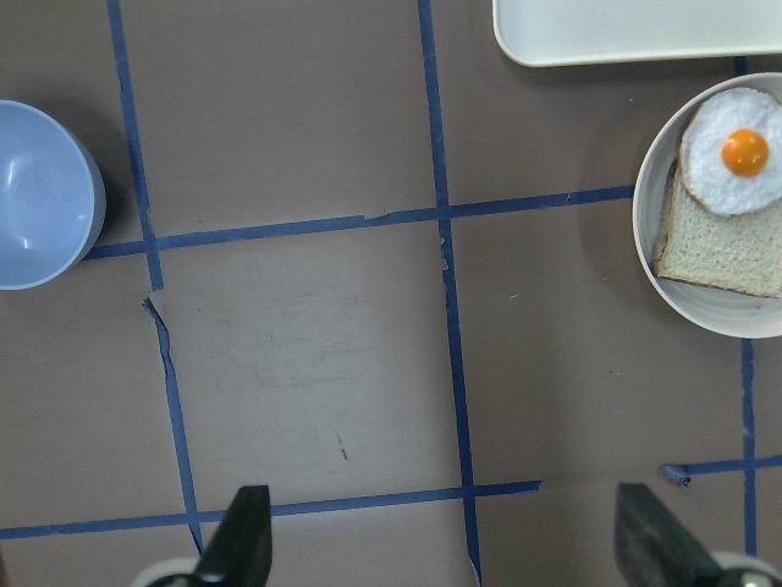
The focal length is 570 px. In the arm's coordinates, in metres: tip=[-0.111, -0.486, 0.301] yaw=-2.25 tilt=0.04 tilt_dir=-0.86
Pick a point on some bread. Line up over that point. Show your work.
Bread: at (706, 250)
Spot straight below the gripper: (410, 337)
Error right in the image ≈ 0.228 m
Error up in the image ≈ 0.066 m
Image right, in the arm's axes = (cos(yaw), sin(yaw)) = (cos(-2.25), sin(-2.25)) = (-0.628, -0.778)
Image up, in the arm's axes = (-sin(yaw), cos(yaw)) = (0.778, -0.628)
Move = error right * image right + error up * image up = 0.228 * (-0.628, -0.778) + 0.066 * (0.778, -0.628) = (-0.092, -0.219) m
Goal = tip + move = (-0.111, -0.486) + (-0.092, -0.219) = (-0.203, -0.705) m
Length of the move = sqrt((-0.092)^2 + (-0.219)^2) = 0.238 m
Lined up to begin with (within 0.02 m)? 0.238 >= 0.02, so no
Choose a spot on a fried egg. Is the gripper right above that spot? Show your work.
Fried egg: at (731, 141)
Spot straight below the gripper: (410, 337)
Error right in the image ≈ 0.239 m
Error up in the image ≈ 0.145 m
Image right, in the arm's axes = (cos(yaw), sin(yaw)) = (cos(-2.25), sin(-2.25)) = (-0.628, -0.778)
Image up, in the arm's axes = (-sin(yaw), cos(yaw)) = (0.778, -0.628)
Move = error right * image right + error up * image up = 0.239 * (-0.628, -0.778) + 0.145 * (0.778, -0.628) = (-0.037, -0.277) m
Goal = tip + move = (-0.111, -0.486) + (-0.037, -0.277) = (-0.148, -0.763) m
Length of the move = sqrt((-0.037)^2 + (-0.277)^2) = 0.279 m
Lined up (within 0.02 m)? 0.279 >= 0.02, so no
